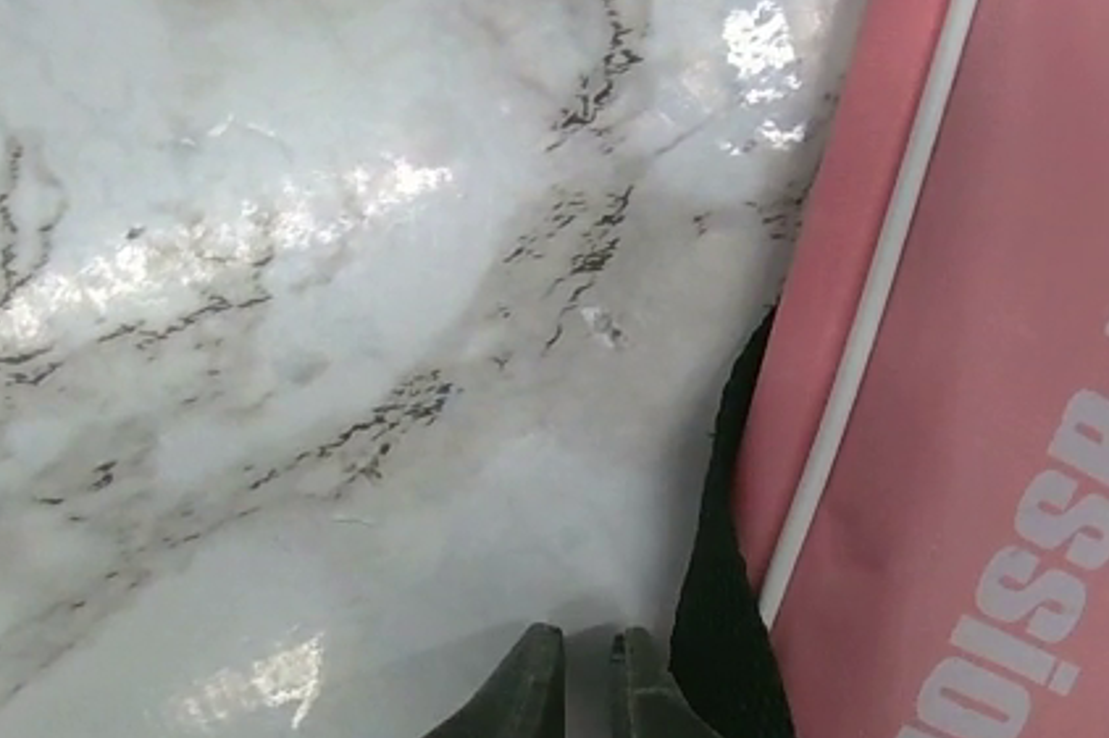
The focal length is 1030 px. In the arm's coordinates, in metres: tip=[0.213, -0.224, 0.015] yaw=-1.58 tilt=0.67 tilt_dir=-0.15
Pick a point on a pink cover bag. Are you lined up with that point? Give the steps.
Pink cover bag: pixel (1102, 476)
Going straight down, the gripper lands at: (586, 642)
Error right in the image ≈ 0.067 m
Error up in the image ≈ 0.027 m
Image right, in the arm's axes = (cos(yaw), sin(yaw)) = (cos(-1.58), sin(-1.58)) = (-0.009, -1.000)
Image up, in the arm's axes = (-sin(yaw), cos(yaw)) = (1.000, -0.009)
Move = error right × image right + error up × image up = 0.067 × (-0.009, -1.000) + 0.027 × (1.000, -0.009) = (0.026, -0.067) m
Goal = tip + move = (0.213, -0.224) + (0.026, -0.067) = (0.239, -0.291) m
Length of the move = √(0.026² + (-0.067)²) = 0.072 m
Lined up (within 0.02 m)? 0.072 ≥ 0.02, so no
